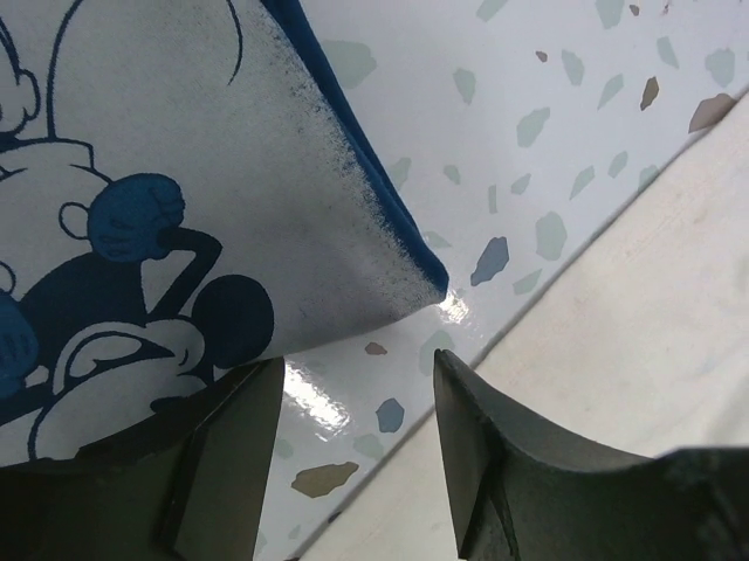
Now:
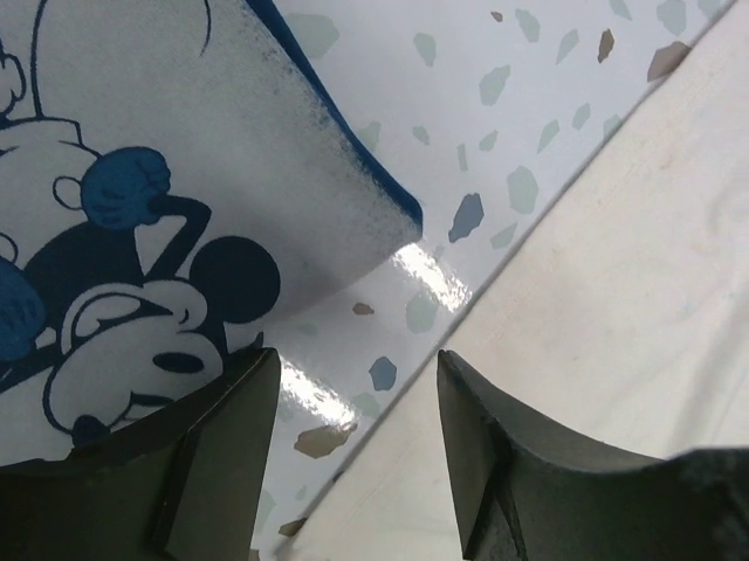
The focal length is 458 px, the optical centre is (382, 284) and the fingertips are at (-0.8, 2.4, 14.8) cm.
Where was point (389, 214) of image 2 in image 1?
[408, 278]
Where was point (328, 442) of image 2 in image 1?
[327, 482]
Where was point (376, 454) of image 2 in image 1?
[376, 495]
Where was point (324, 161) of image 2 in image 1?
[344, 210]
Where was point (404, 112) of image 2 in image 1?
[437, 150]
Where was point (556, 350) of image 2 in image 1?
[569, 399]
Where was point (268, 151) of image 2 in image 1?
[287, 190]
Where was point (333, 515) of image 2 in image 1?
[327, 556]
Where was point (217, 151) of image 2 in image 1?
[235, 185]
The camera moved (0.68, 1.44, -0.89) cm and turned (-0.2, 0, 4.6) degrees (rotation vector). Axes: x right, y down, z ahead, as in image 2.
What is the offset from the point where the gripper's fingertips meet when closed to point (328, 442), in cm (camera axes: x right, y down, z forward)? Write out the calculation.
Match in image 1: (327, 482)
Lens distortion: small
With the camera's turn undone = (327, 482) rotated by (0.2, 0, -4.6) degrees = (343, 484)
Parallax in y = 484 - 442 = 42 px
Pixels from centre = 484 - 284 = 200 px
Depth = (focal length × move down - pixels from centre × move ahead) / parallax = (458 × 1.44 - 200 × (-0.89)) / 42 = (659.52 - (-178)) / 42 = 837.52 / 42 = 19.9 cm
Right of the camera = (x - centre x) × depth / focal length = (328 - 382) × 19.9 / 458 = -2.3 cm
Down from the camera = (y - centre y) × depth / focal length = (442 - 284) × 19.9 / 458 = 6.9 cm
Offset = (right, down, depth) - fingertips = (-2.3, 6.9, 19.9) - (-0.8, 2.4, 14.8) = (-1.5, 4.5, 5.1) cm
Between the fingers? no
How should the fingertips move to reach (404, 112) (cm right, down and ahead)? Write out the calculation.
Match in image 1: (437, 150)
Lens distortion: small
With the camera's turn undone = (437, 150) rotated by (0.2, 0, -4.6) degrees = (426, 144)
Parallax in y = 144 - 112 = 32 px
Pixels from centre = 144 - 284 = -140 px
Depth = (focal length × move down - pixels from centre × move ahead) / parallax = (458 × 1.44 - (-140) × (-0.89)) / 32 = (659.52 - 124.6) / 32 = 534.92 / 32 = 16.7 cm
Right of the camera = (x - centre x) × depth / focal length = (404 - 382) × 16.7 / 458 = 0.8 cm
Down from the camera = (y - centre y) × depth / focal length = (112 - 284) × 16.7 / 458 = -6.3 cm
Offset = (right, down, depth) - fingertips = (0.8, -6.3, 16.7) - (-0.8, 2.4, 14.8) = (1.6, -8.7, 1.9) cm
Between the fingers? no
